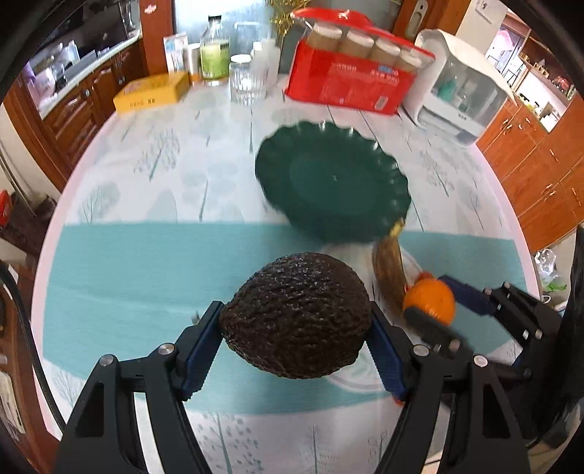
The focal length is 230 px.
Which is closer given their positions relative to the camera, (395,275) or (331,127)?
(395,275)

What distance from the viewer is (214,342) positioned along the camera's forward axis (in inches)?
3.76

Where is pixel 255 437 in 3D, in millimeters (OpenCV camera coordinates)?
(-38, 206, 175)

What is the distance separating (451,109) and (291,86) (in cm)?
40.0

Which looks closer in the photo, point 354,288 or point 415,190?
point 354,288

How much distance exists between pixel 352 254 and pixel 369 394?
18.0cm

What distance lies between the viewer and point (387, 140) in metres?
0.41

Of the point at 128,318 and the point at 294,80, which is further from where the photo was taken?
the point at 294,80

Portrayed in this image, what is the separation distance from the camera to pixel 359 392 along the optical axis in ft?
0.69

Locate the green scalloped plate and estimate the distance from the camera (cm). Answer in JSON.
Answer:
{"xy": [332, 182], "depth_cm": 32.0}

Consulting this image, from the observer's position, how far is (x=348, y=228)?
285 mm

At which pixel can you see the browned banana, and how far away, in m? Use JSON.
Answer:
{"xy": [391, 270], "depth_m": 0.243}

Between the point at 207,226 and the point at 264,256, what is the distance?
0.272 feet

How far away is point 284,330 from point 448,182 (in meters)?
0.50

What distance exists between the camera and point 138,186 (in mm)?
281

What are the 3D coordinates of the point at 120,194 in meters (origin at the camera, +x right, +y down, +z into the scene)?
(-0.267, -0.083, 0.271)

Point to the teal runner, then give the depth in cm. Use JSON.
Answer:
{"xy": [146, 263], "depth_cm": 23.8}

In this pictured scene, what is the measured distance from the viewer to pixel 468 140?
0.46 meters

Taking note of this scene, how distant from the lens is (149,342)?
0.20m

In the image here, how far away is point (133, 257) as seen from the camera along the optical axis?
0.24 metres
